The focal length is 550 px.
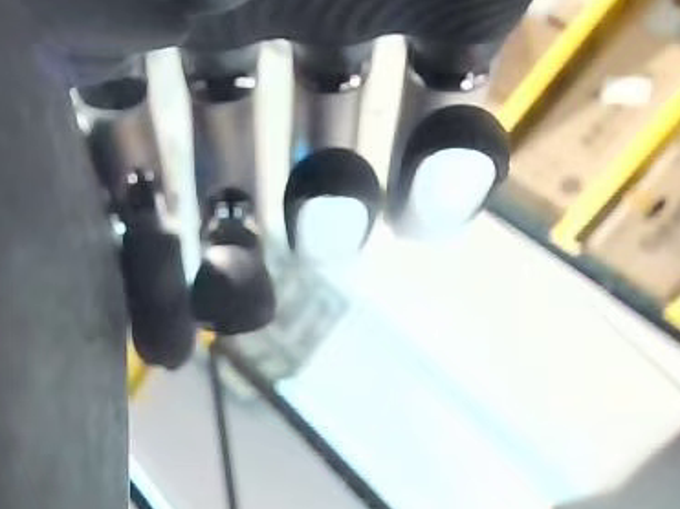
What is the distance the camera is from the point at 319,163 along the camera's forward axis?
13.3 centimetres

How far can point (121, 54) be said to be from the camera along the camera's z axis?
0.086 m

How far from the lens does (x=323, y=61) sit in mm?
110

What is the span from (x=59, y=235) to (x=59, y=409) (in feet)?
0.074

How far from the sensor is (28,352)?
0.202 ft

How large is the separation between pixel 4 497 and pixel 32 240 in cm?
3.1

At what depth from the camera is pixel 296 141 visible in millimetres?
134

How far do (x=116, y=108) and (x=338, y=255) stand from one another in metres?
0.065

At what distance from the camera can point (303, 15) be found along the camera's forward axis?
95mm

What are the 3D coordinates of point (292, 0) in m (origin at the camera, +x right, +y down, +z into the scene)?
(-0.008, -0.041, 0.091)

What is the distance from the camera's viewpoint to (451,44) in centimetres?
10.4

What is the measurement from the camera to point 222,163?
12.6 centimetres

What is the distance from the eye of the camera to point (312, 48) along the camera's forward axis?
0.349ft

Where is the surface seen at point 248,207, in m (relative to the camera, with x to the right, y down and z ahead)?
(-0.022, -0.011, 0.132)

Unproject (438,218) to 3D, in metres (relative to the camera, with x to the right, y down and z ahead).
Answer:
(0.023, -0.008, 0.140)

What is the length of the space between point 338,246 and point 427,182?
1.10 inches

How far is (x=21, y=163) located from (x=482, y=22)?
2.99 inches
